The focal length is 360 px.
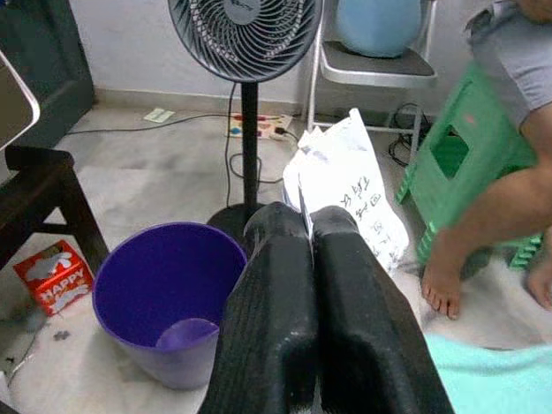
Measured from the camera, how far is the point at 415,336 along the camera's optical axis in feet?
0.200

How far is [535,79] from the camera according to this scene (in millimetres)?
646

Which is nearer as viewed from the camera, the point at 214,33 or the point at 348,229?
the point at 348,229

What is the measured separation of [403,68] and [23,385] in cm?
133.9

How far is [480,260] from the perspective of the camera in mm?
1021

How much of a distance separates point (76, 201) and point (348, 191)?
0.753m

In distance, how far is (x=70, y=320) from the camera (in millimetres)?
890

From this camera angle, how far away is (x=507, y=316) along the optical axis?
0.944 metres

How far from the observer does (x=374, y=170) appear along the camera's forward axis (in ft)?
0.399

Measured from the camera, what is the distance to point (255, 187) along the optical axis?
96.2 cm

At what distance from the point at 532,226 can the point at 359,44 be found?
32.19 inches

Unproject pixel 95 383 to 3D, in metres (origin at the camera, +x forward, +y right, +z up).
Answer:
(0.793, -0.399, -0.391)

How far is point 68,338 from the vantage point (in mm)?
859

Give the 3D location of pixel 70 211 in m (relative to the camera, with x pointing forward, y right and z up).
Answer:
(0.730, -0.420, -0.010)

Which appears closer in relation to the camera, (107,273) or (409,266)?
(107,273)

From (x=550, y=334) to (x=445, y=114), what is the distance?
2.067 feet

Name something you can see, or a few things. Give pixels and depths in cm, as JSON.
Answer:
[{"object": "crumpled white printed wrapper", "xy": [348, 184], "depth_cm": 11.0}, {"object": "red box", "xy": [54, 275], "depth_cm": 84.9}]

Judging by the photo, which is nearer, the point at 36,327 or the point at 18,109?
the point at 18,109
